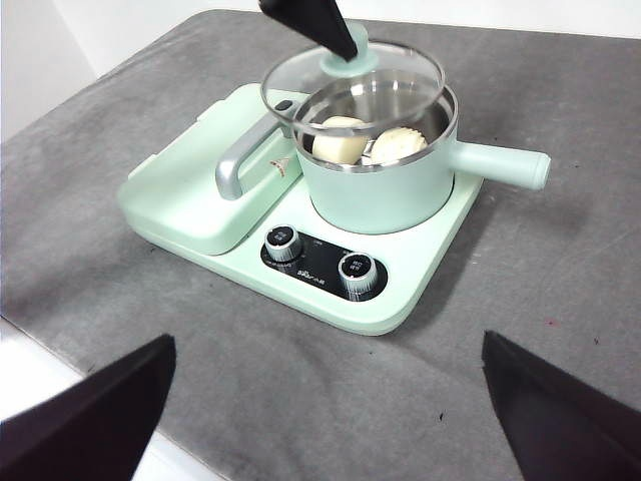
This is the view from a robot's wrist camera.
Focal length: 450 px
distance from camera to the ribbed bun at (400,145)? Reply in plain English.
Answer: Roughly 0.416 m from the viewpoint.
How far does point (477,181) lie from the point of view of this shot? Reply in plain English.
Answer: Looks like 0.463 m.
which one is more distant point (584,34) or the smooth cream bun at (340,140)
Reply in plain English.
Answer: Point (584,34) is the more distant one.
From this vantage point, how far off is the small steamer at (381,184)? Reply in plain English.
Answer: About 0.393 m.
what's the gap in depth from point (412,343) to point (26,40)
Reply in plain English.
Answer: 0.966 m farther.
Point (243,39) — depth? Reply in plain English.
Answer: It's roughly 0.935 m from the lens.
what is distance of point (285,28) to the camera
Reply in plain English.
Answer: 0.932 m or so.
